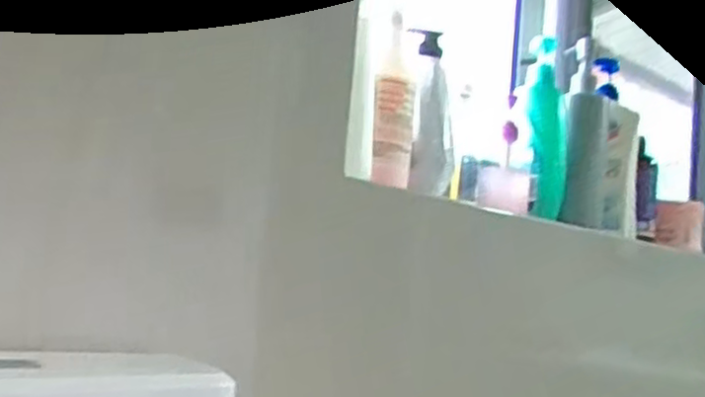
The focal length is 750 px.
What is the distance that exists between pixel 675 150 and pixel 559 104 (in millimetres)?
501

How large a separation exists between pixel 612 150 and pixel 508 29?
0.219 metres

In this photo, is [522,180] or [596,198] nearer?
[522,180]

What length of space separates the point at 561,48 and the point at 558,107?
12.9 cm

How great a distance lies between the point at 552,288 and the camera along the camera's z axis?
1104 mm

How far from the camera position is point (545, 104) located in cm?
96.7

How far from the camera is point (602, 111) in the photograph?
1017 mm

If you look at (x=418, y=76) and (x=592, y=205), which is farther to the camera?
(x=592, y=205)

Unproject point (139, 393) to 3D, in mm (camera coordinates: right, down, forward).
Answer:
(-129, 118, 457)

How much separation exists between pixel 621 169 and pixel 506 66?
0.214m

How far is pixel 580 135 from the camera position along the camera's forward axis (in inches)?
41.48

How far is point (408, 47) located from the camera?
883 millimetres

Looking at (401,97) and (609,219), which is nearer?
(401,97)

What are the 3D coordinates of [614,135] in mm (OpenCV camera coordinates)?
(354, -85, 1014)

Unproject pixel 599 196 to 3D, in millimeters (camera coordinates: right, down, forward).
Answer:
(340, -3, 1034)

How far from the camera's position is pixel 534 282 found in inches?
42.15

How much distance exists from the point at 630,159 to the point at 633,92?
56.8 cm

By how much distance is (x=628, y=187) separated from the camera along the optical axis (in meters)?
1.033

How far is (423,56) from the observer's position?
0.870m

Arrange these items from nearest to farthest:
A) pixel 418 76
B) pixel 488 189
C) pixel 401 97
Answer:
pixel 401 97 < pixel 418 76 < pixel 488 189

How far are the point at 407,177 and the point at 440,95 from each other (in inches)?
4.15

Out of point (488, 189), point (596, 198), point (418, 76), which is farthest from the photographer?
point (596, 198)

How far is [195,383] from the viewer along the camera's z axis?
1.548 feet
